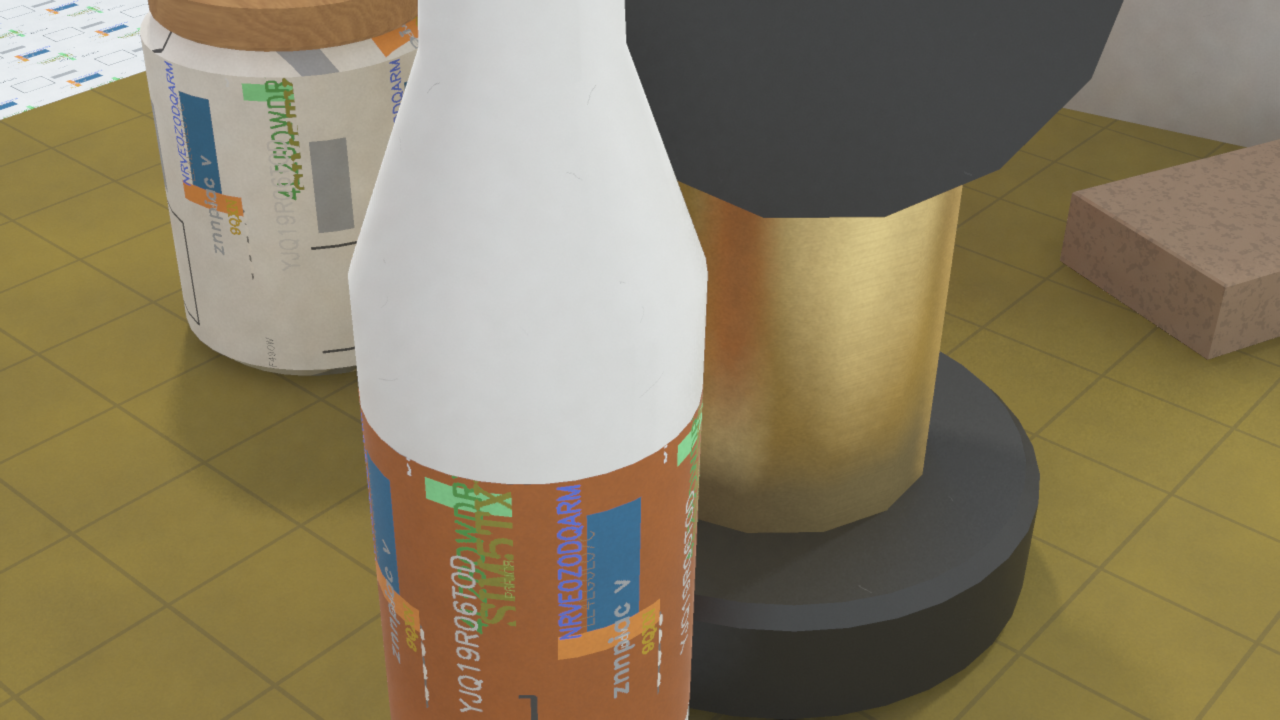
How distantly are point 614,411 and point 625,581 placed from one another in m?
0.036

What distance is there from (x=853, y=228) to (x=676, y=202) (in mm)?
82

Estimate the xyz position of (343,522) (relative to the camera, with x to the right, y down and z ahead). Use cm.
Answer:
(-8.0, 4.4, 42.7)

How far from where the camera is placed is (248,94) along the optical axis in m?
0.430

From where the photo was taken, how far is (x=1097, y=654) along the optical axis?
0.389 metres

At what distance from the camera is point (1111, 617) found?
0.400 m

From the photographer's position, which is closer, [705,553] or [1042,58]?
[1042,58]

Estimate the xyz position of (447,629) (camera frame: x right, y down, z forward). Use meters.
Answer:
(-0.033, 0.047, 0.275)

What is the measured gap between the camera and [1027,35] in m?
0.287

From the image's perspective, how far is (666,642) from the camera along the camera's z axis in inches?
11.40

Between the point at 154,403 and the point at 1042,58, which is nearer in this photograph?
the point at 1042,58

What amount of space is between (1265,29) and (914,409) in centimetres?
32.7

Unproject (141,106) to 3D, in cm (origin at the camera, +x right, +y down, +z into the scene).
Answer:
(-20.4, -10.4, 65.1)

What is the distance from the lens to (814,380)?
1.142 feet

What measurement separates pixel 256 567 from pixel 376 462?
156 millimetres

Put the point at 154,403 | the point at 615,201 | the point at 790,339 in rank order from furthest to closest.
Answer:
the point at 154,403, the point at 790,339, the point at 615,201

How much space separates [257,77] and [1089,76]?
231mm

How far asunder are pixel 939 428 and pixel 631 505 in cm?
16.4

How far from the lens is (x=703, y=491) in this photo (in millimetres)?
370

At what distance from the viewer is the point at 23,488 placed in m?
0.437

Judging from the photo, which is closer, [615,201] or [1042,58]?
[615,201]

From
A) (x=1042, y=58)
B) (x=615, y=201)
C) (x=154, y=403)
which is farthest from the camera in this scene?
(x=154, y=403)

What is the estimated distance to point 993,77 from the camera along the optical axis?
29.2 cm
